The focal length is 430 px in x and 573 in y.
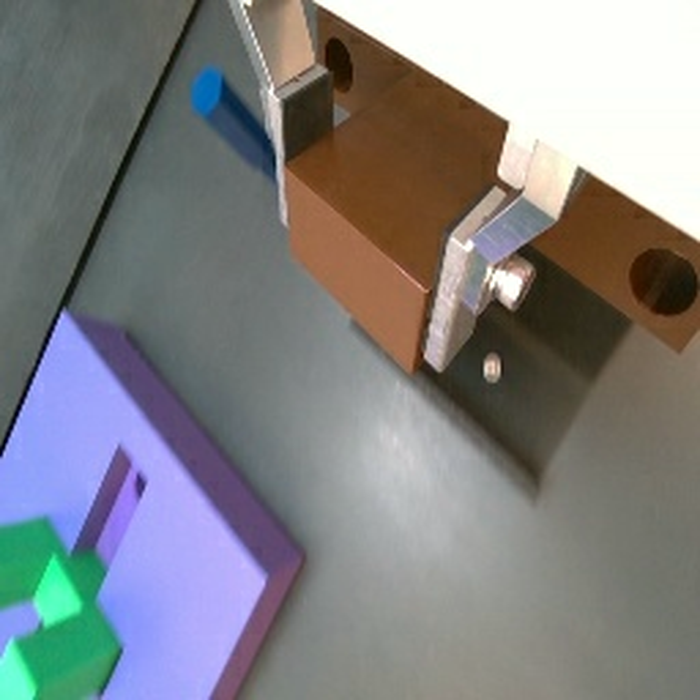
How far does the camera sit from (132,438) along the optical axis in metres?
0.293

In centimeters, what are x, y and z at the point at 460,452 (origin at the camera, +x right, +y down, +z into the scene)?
(7.4, 4.6, 26.5)

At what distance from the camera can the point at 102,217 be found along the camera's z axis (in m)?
0.403

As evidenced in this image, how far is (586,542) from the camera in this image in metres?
0.236

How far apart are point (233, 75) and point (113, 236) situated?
0.158 meters

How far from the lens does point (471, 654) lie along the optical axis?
0.252 metres

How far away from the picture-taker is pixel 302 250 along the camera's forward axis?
6.38 inches

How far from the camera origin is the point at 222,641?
0.830ft

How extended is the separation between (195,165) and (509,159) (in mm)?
325

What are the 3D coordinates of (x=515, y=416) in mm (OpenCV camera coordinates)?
(102, 28, 251)

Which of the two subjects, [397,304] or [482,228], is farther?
[397,304]

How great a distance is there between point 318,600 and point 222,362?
151 mm

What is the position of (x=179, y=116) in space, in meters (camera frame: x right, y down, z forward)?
(-0.145, -0.158, 0.379)

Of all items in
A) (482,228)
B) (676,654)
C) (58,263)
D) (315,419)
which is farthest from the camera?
(58,263)

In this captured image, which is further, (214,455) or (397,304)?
(214,455)

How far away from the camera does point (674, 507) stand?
0.223 m

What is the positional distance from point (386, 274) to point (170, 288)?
11.17 inches

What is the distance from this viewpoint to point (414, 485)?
27.4 centimetres

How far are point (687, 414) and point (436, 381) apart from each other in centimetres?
13.2

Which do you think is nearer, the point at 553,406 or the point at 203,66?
the point at 553,406

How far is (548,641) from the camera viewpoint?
9.38 inches

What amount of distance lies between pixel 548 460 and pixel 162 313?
0.305 metres

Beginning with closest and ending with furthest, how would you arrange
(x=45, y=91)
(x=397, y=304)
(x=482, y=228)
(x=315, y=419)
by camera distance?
(x=482, y=228) → (x=397, y=304) → (x=315, y=419) → (x=45, y=91)
